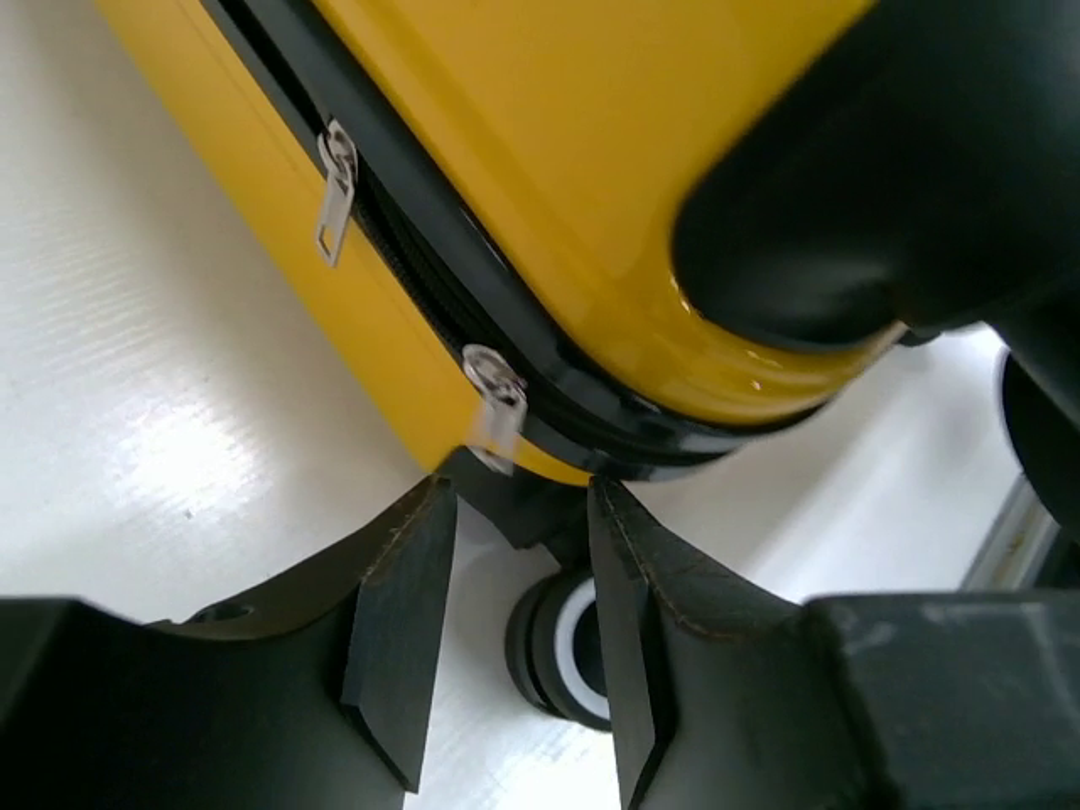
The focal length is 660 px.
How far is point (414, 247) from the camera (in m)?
0.150
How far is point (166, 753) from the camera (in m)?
0.044
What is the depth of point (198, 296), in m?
0.242
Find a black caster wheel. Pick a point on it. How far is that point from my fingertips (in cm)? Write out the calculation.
Where the fingertips would meet: pixel (518, 486), depth ~ 14.9 cm
Black caster wheel: pixel (552, 631), depth ~ 22.1 cm
Forward = object depth - fingertip depth = 22.1 - 14.9 = 7.2 cm
Right of the fingertips ~ 0.8 cm
Down from the fingertips ~ 5.7 cm
Straight-line distance = sqrt(forward**2 + right**2 + down**2) = sqrt(7.2**2 + 0.8**2 + 5.7**2) = 9.2 cm
